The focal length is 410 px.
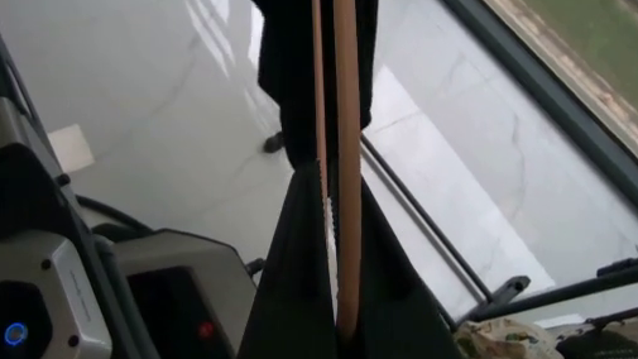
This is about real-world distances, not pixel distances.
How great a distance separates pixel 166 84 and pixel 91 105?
0.223 m

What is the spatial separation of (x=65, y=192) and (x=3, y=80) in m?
0.122

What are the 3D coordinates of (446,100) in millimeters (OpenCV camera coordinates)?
(430, -267, 1426)

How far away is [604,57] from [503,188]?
1.677 feet

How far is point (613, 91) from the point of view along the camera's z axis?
1.337 m

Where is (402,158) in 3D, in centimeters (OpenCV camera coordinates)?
(25.7, -6.4, 129.9)

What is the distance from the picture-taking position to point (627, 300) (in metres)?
1.223

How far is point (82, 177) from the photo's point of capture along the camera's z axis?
41.71 inches

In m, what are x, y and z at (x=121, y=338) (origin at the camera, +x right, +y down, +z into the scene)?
(-0.152, 0.123, 0.304)

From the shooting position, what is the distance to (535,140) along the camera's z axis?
1411 millimetres

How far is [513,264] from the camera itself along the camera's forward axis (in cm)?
120.9

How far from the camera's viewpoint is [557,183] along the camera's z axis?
4.433 ft

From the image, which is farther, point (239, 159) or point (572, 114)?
point (572, 114)

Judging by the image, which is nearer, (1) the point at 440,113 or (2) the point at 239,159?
(2) the point at 239,159

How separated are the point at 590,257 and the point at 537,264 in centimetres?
17.8

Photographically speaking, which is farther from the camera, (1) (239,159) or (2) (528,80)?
(2) (528,80)

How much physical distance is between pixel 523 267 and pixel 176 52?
1.234m

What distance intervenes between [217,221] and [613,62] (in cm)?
127.6

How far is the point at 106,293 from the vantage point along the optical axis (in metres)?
0.313

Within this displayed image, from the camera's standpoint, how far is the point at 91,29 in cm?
125.0

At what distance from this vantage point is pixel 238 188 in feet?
3.770
